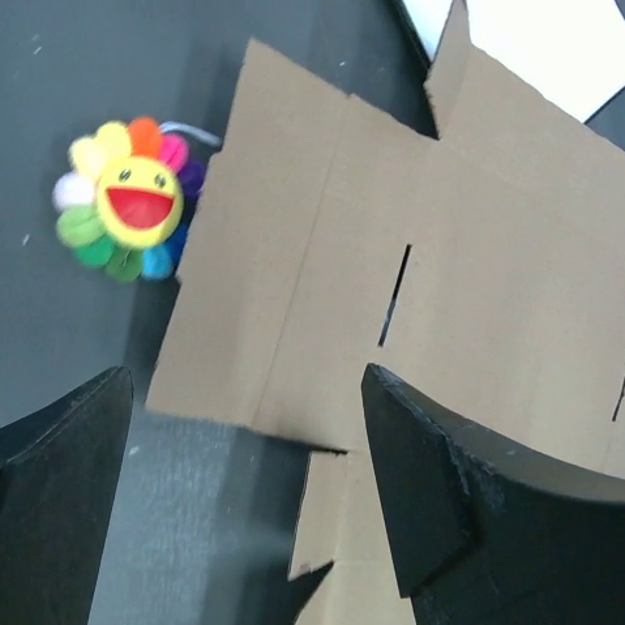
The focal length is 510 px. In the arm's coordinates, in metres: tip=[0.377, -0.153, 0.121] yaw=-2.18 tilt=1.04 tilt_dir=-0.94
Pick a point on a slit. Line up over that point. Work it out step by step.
Slit: at (401, 273)
Going straight down, the gripper lands at: (156, 372)
Offset right in the picture ≈ 0.133 m
Offset up in the picture ≈ 0.051 m
Picture right, in the arm's axes = (cos(yaw), sin(yaw)) = (cos(-2.18), sin(-2.18)) = (-0.572, -0.820)
Picture up, in the arm's axes = (-sin(yaw), cos(yaw)) = (0.820, -0.572)
Move = offset right * picture right + offset up * picture up = 0.133 * (-0.572, -0.820) + 0.051 * (0.820, -0.572) = (-0.034, -0.138) m
Goal = tip + move = (0.377, -0.153) + (-0.034, -0.138) = (0.343, -0.291) m
Length of the move = sqrt((-0.034)^2 + (-0.138)^2) = 0.142 m
Already lined up (within 0.02 m)? 0.142 >= 0.02, so no
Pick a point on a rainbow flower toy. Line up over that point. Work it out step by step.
Rainbow flower toy: at (128, 185)
Going straight down, the gripper lands at: (156, 372)
Offset right in the picture ≈ -0.015 m
Offset up in the picture ≈ 0.080 m
Picture right, in the arm's axes = (cos(yaw), sin(yaw)) = (cos(-2.18), sin(-2.18)) = (-0.572, -0.820)
Picture up, in the arm's axes = (-sin(yaw), cos(yaw)) = (0.820, -0.572)
Move = offset right * picture right + offset up * picture up = -0.015 * (-0.572, -0.820) + 0.080 * (0.820, -0.572) = (0.074, -0.033) m
Goal = tip + move = (0.377, -0.153) + (0.074, -0.033) = (0.451, -0.186) m
Length of the move = sqrt(0.074^2 + (-0.033)^2) = 0.081 m
Already lined up (within 0.02 m)? 0.081 >= 0.02, so no
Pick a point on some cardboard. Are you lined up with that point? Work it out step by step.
Cardboard: at (509, 225)
Going straight down, the gripper lands at: (156, 372)
Offset right in the picture ≈ 0.221 m
Offset up in the picture ≈ 0.086 m
Picture right, in the arm's axes = (cos(yaw), sin(yaw)) = (cos(-2.18), sin(-2.18)) = (-0.572, -0.820)
Picture up, in the arm's axes = (-sin(yaw), cos(yaw)) = (0.820, -0.572)
Move = offset right * picture right + offset up * picture up = 0.221 * (-0.572, -0.820) + 0.086 * (0.820, -0.572) = (-0.056, -0.230) m
Goal = tip + move = (0.377, -0.153) + (-0.056, -0.230) = (0.321, -0.383) m
Length of the move = sqrt((-0.056)^2 + (-0.230)^2) = 0.237 m
Lined up (within 0.02 m)? 0.237 >= 0.02, so no
